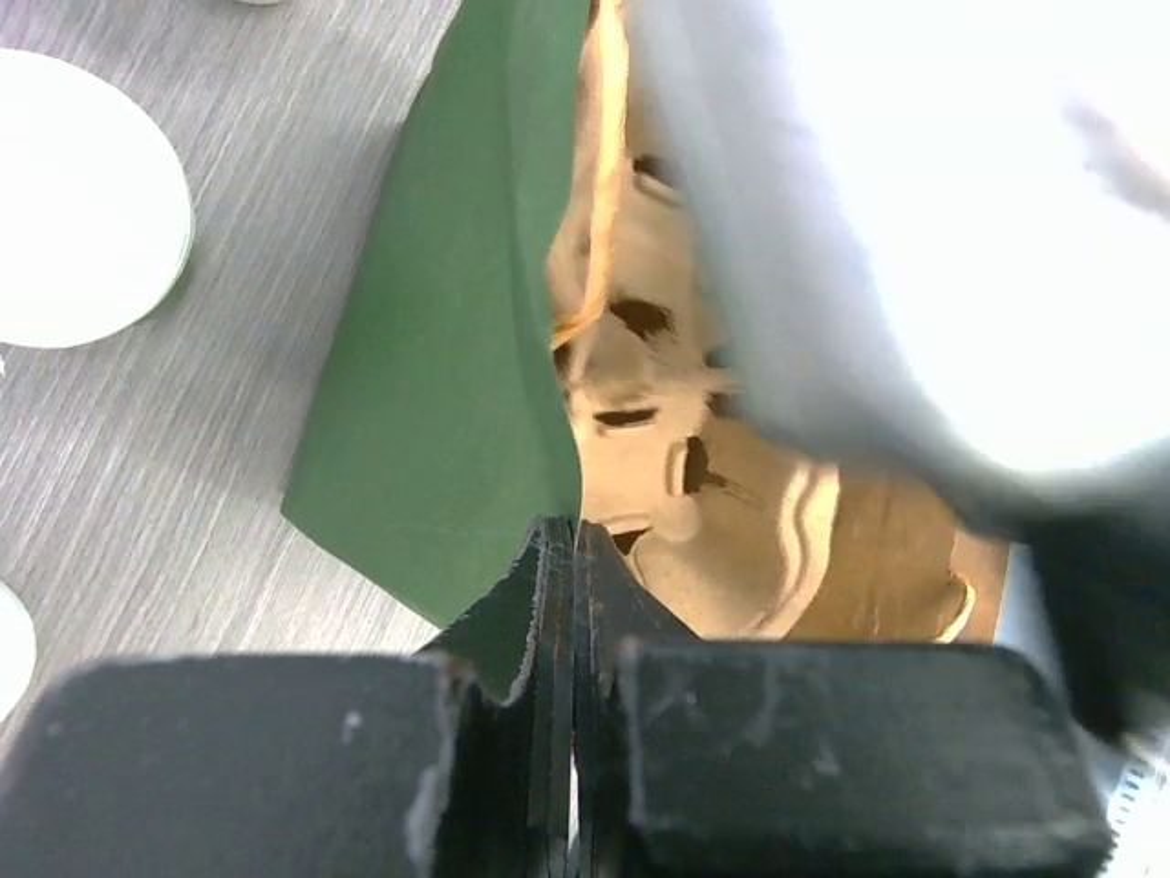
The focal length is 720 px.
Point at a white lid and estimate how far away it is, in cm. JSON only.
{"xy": [95, 205], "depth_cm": 22.6}
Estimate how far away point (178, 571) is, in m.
0.34
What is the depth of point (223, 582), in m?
0.35
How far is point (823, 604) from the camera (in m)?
0.22
